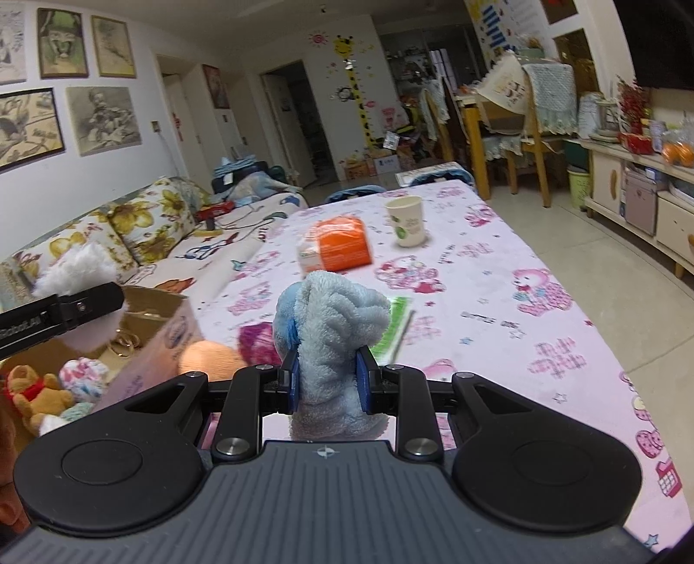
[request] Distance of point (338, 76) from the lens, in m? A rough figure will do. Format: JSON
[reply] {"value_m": 3.39}
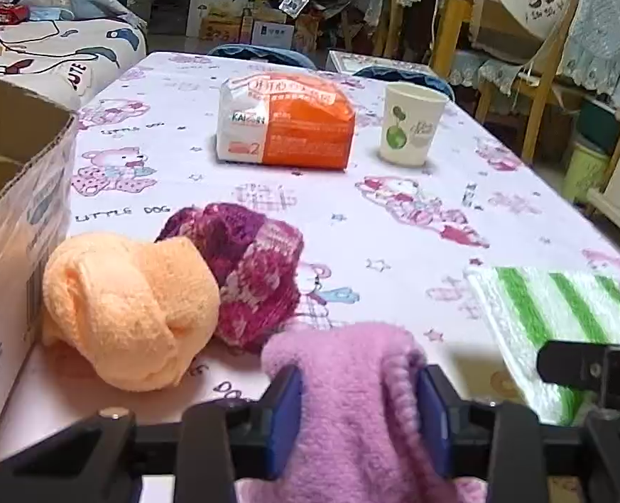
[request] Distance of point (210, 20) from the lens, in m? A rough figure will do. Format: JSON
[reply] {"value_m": 3.59}
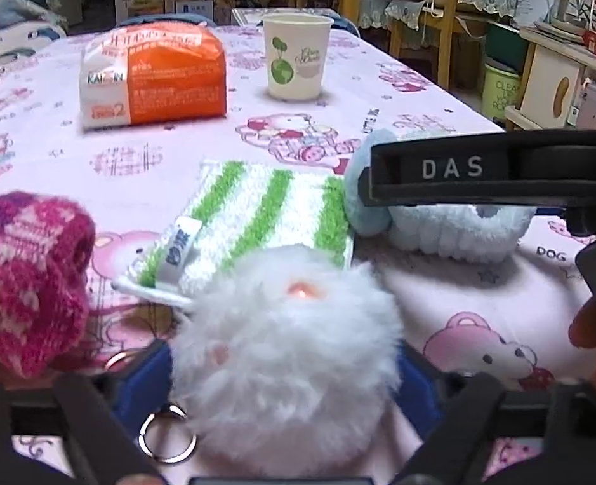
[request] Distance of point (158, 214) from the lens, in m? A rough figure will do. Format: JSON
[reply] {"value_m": 0.24}
